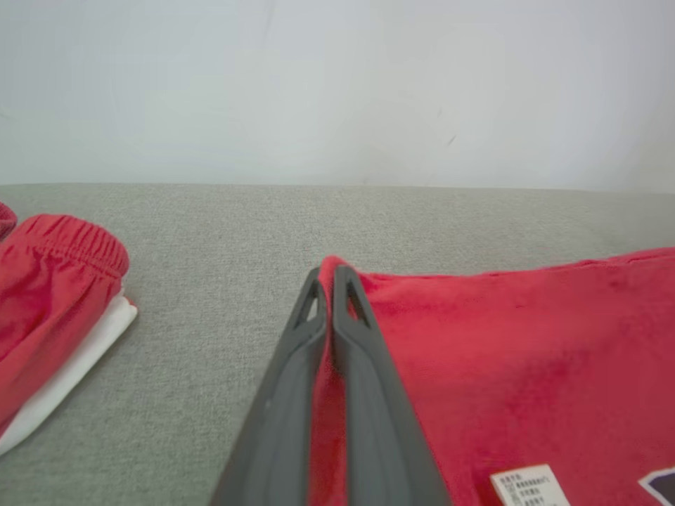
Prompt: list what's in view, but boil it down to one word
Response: Fabric

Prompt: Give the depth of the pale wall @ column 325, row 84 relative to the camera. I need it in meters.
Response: 0.396 meters

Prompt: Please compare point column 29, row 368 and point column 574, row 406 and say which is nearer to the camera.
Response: point column 29, row 368

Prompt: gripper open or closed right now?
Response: Closed, tips pinched together

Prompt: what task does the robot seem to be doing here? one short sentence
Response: It seems to be handling or folding a red cloth item, with its edge held in the gripper.

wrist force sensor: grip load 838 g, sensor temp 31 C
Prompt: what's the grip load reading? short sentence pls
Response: The grip load reads 838 g.

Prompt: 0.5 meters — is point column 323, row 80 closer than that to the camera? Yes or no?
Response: yes

